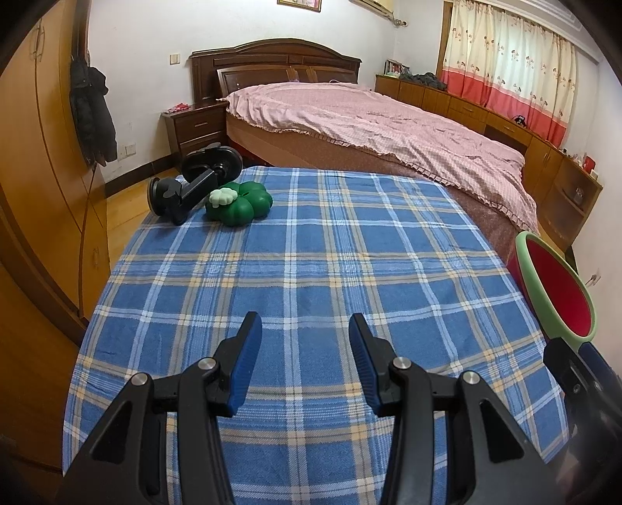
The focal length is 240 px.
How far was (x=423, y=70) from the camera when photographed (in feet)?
7.775

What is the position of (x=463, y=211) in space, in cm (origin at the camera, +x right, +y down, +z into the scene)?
(29.3, -8.5, 37.7)

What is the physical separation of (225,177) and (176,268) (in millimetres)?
177

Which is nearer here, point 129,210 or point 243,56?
point 129,210

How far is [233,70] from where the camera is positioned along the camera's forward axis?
4.792 ft

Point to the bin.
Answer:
(560, 291)

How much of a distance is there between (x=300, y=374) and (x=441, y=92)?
11.073ft

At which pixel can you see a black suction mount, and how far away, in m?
[194,183], 0.308 m

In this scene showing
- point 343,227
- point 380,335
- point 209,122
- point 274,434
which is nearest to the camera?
point 274,434

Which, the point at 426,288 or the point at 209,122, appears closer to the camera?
the point at 426,288

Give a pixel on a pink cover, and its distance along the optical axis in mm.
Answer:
(369, 128), 930 mm

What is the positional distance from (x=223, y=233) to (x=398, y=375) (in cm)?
27.7

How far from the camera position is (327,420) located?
0.151m

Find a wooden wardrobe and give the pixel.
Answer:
(47, 155)

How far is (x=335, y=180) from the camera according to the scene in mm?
414

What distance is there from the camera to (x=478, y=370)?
17.2 centimetres

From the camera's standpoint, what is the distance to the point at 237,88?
155.5cm

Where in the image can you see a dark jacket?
[91, 113]

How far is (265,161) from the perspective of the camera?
1392mm

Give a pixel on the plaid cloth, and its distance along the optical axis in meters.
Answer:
(311, 253), 0.280 meters

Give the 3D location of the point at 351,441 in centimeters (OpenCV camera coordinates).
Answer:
(3.3, 13.8, 13.8)

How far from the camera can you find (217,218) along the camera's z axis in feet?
1.008

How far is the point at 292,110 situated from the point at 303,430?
4.648 feet
